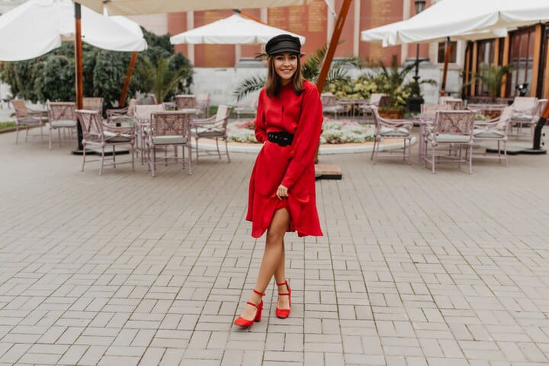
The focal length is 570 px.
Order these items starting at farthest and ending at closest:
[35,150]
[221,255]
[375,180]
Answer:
1. [35,150]
2. [375,180]
3. [221,255]

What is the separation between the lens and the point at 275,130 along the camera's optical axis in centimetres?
335

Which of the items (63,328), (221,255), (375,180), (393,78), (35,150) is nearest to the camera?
(63,328)

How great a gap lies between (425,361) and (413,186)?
5144 millimetres

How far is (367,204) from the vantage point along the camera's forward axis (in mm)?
6770

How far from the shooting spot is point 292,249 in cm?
497

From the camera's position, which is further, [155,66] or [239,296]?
[155,66]

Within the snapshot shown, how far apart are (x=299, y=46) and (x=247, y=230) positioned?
2668 mm

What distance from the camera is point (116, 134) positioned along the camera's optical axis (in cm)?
906

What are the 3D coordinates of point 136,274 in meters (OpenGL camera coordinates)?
(-1.04, -0.69, -4.32)

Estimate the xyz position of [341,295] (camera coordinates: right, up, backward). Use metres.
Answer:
(0.46, -0.77, -3.93)

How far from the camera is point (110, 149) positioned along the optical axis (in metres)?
11.4

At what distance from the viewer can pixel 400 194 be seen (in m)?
7.36

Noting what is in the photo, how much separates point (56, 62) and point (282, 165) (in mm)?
13239

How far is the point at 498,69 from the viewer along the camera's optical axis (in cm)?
1878

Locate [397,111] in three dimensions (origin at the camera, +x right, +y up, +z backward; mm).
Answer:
(3411, 1975, -15883)

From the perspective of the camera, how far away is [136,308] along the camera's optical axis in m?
3.69

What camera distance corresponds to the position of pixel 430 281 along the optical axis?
420 cm

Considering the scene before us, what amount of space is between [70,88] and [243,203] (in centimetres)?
1015

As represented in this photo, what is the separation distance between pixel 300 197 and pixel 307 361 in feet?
3.04

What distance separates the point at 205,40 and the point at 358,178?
606 centimetres

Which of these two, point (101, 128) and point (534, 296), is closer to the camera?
point (534, 296)

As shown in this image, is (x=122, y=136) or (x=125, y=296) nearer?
(x=125, y=296)
